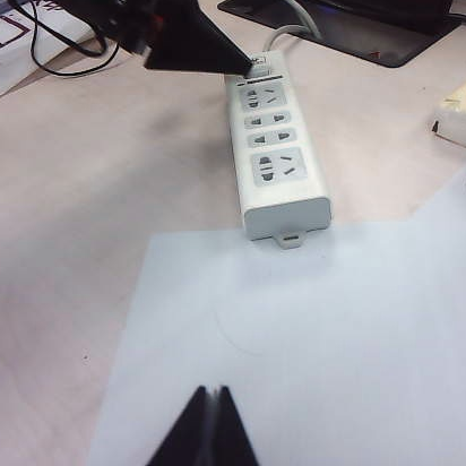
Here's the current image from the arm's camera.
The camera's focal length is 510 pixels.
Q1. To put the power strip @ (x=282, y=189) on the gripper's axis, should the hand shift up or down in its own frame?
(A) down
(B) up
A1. (A) down

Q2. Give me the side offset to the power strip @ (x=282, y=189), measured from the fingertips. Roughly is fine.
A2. Right 2 centimeters.

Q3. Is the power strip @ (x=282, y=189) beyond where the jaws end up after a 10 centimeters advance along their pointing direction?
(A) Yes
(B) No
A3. (A) Yes

